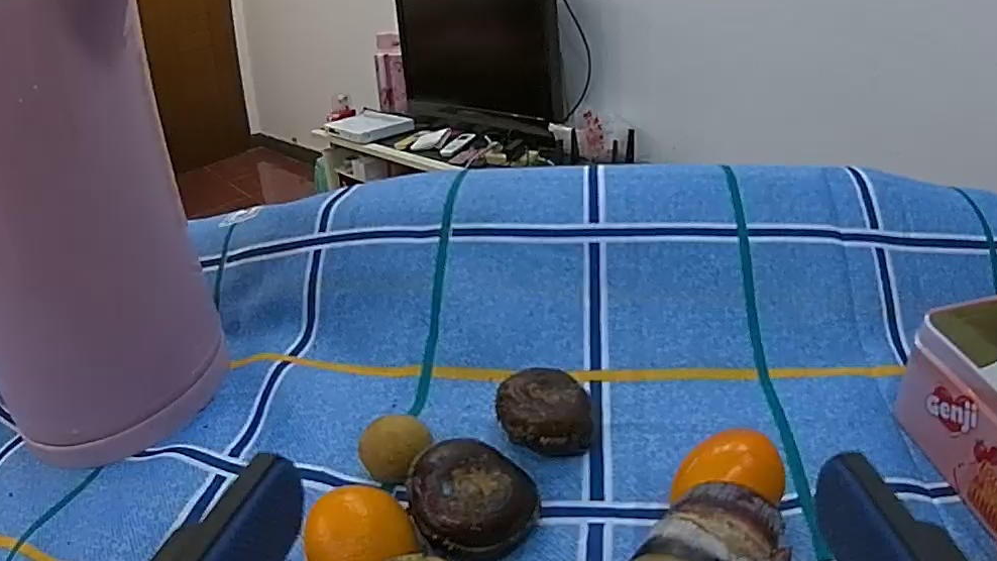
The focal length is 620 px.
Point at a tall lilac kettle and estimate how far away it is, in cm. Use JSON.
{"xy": [57, 200], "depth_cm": 19.1}
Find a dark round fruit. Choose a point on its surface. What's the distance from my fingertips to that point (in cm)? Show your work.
Where the fingertips would meet: at (557, 444), depth ≈ 13.1 cm
Dark round fruit: at (544, 410), depth ≈ 23.2 cm
Forward = object depth − fingertip depth = 23.2 − 13.1 = 10.1 cm
Right of the fingertips ≈ -0.5 cm
Down from the fingertips ≈ 1.4 cm
Total distance = √(forward² + right² + down²) = √(10.1² + (-0.5)² + 1.4²) = 10.2 cm
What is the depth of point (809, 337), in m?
0.288
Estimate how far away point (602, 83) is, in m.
1.729
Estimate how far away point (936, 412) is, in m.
0.211
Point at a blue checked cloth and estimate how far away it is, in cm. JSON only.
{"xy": [386, 296], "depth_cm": 31.7}
